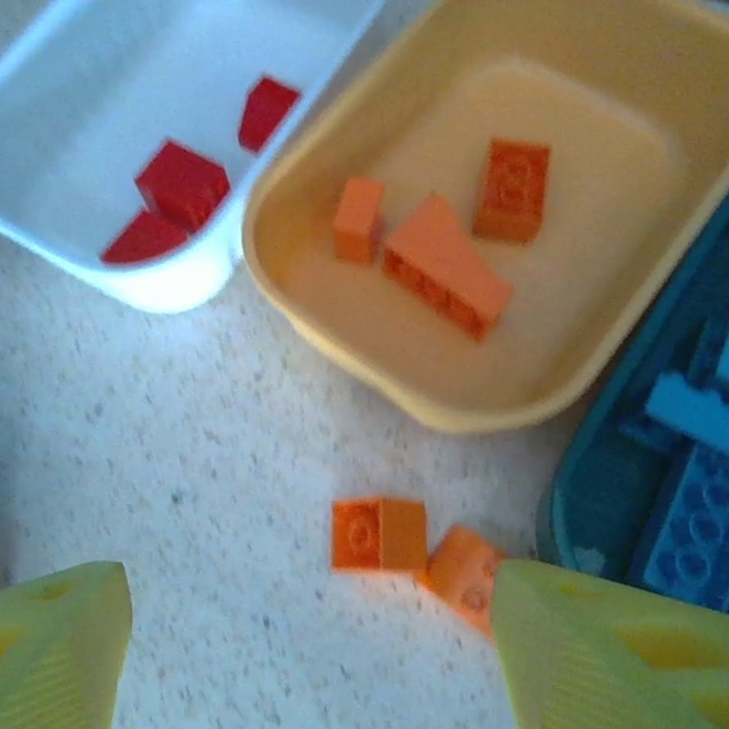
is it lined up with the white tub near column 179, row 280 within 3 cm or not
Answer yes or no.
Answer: no
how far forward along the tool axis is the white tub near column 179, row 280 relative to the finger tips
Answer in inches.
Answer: Roughly 7.9 in.
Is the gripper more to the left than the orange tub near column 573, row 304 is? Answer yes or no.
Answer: yes
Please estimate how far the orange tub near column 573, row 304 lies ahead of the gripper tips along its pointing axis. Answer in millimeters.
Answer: About 215 mm.
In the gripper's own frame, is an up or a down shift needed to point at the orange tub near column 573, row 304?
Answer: Down.
